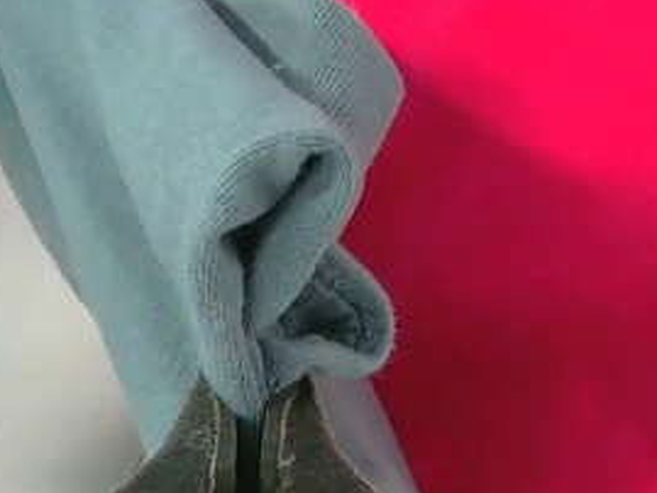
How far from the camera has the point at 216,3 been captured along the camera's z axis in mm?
172

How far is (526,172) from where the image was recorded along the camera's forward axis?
24.8 centimetres

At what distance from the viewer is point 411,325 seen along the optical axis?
26.6cm

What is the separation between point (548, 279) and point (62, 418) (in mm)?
374

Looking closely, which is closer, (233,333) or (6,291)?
(233,333)

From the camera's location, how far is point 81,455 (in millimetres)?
561

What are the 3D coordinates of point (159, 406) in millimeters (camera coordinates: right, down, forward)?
(-27, 26, 153)

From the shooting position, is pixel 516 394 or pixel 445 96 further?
pixel 445 96

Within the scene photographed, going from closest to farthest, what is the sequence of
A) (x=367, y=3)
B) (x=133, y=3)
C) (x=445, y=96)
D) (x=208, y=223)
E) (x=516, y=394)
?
(x=208, y=223) → (x=133, y=3) → (x=516, y=394) → (x=445, y=96) → (x=367, y=3)

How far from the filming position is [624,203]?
225mm

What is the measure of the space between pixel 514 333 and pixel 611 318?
2.7 cm

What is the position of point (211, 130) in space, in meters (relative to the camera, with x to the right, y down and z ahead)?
(-0.017, -0.016, 0.137)

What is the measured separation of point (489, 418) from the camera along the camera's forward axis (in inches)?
9.41

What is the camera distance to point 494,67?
0.265m

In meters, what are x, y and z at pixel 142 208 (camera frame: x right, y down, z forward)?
(-0.030, -0.006, 0.153)

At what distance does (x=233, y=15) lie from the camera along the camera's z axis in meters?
0.169

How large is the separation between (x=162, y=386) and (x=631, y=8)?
0.154 m

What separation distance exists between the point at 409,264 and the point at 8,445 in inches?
13.54

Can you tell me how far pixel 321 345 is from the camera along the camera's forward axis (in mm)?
140

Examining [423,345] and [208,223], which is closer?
[208,223]

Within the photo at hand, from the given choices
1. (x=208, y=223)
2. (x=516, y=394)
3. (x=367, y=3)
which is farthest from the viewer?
(x=367, y=3)

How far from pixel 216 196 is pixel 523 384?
12.9cm
